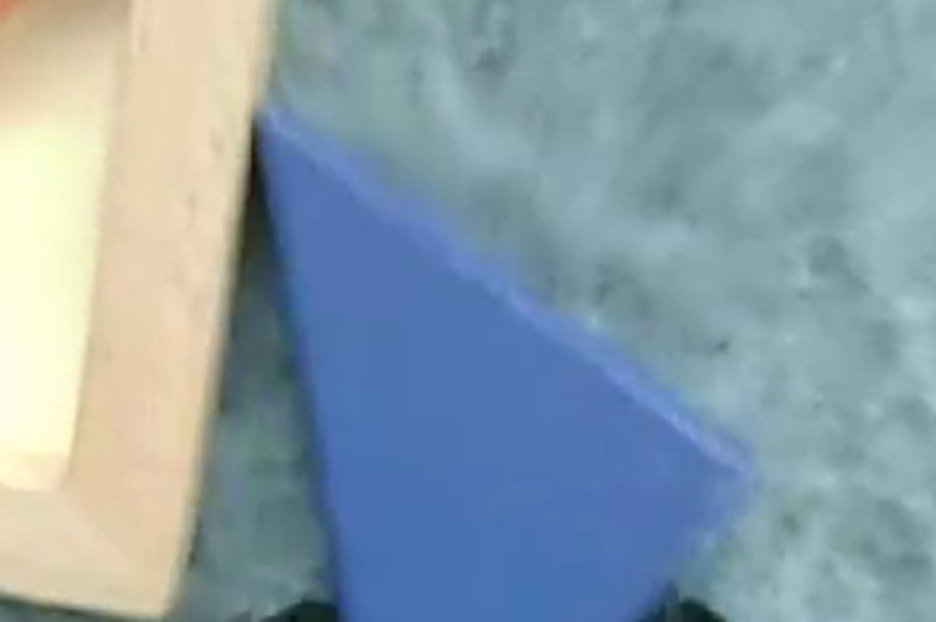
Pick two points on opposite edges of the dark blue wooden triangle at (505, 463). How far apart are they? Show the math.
Real size ≈ 2.9 cm
Edge pixels: (323, 494), (701, 430)
Apparent size = sqrt((701 - 323)^2 + (494 - 430)^2) = 383 px
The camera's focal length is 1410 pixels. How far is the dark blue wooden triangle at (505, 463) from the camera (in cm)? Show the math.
Distance = focal length * real size / apparent size = 1410 * 2.9 / 383 = 10.7 cm
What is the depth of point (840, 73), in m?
0.108
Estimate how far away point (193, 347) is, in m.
0.105
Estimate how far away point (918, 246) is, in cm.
11.2
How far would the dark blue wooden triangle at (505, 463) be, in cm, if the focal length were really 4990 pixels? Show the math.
Distance = focal length * real size / apparent size = 4990 * 2.9 / 383 = 37.8 cm
